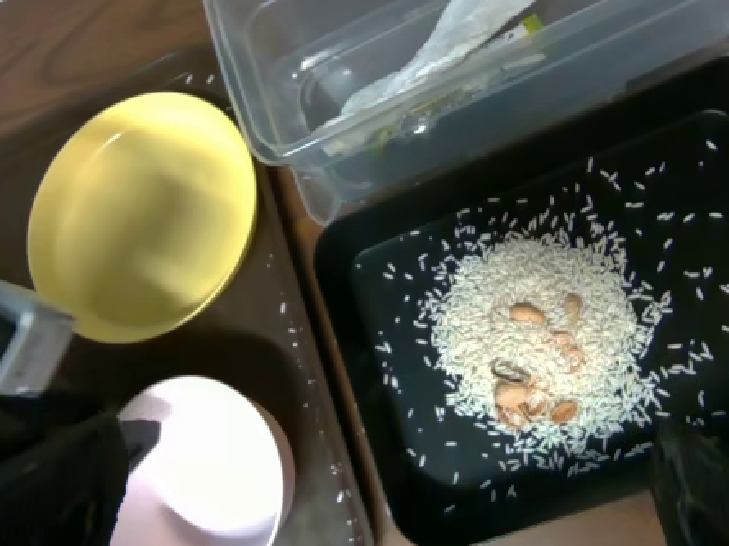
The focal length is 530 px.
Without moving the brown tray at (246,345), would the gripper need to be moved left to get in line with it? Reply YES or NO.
YES
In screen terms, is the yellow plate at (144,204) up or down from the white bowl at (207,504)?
Up
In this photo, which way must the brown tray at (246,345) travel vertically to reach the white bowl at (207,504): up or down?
Down
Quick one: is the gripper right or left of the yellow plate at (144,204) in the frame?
Right
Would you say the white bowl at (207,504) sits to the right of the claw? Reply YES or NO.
NO
